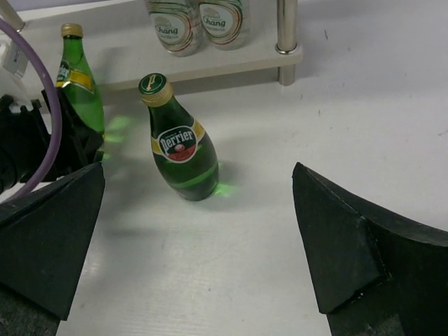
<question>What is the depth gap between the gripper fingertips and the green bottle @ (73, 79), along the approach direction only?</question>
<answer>Looking down the gripper's axis, the fingertips are behind the green bottle @ (73, 79) by 215 mm.</answer>
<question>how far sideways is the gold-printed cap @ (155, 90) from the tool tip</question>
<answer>Taken left-right from the claw, the gold-printed cap @ (155, 90) is located 40 mm to the left.</answer>
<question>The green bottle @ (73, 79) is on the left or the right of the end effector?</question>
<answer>Measured against the claw, the green bottle @ (73, 79) lies left.</answer>
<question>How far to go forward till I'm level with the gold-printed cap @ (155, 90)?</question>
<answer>The gold-printed cap @ (155, 90) lies ahead of the gripper tips, along the gripper axis, by 124 mm.</answer>
